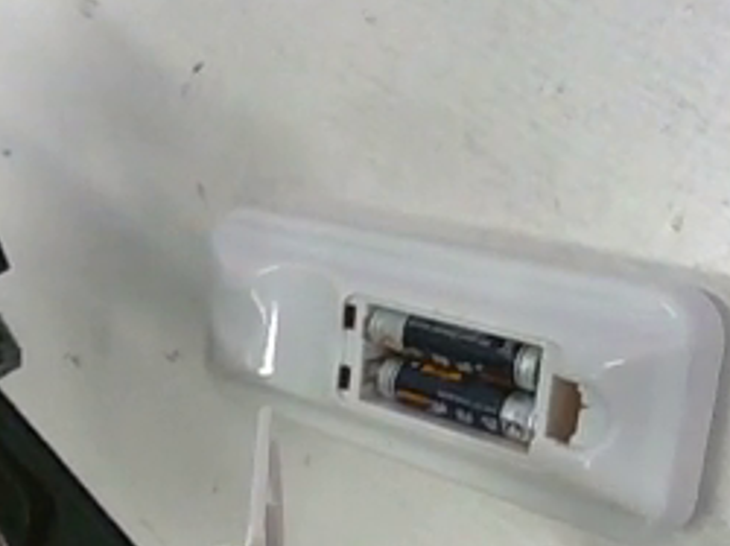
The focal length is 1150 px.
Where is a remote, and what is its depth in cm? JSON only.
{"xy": [638, 395], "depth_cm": 20.3}
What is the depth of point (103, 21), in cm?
32.6
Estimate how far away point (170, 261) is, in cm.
32.2
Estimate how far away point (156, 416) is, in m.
0.339
